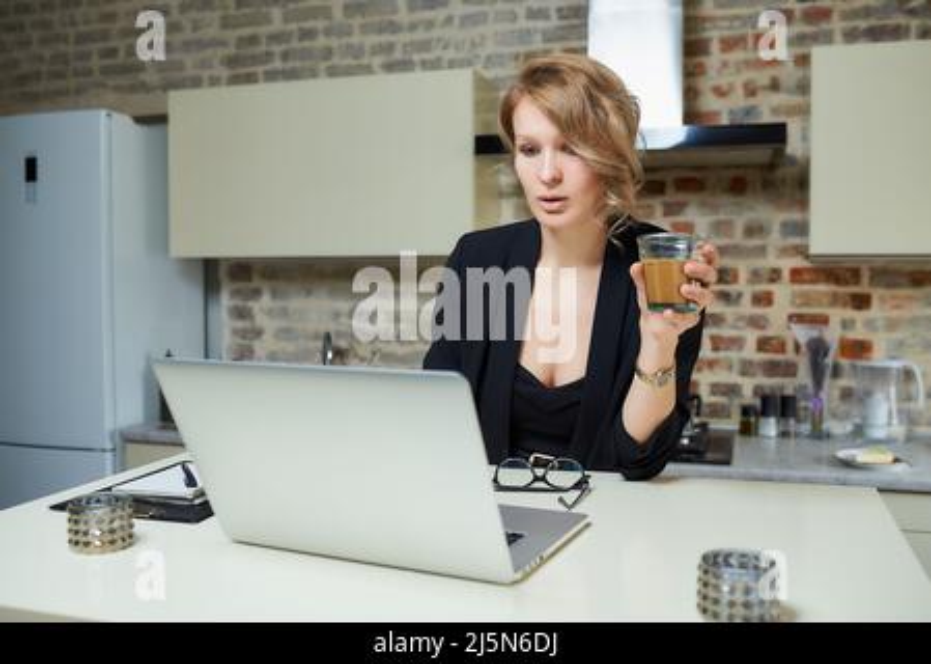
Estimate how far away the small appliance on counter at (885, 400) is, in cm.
294.1
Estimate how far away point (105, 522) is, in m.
1.10
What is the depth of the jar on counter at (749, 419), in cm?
303.7
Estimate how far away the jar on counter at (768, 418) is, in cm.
299.0
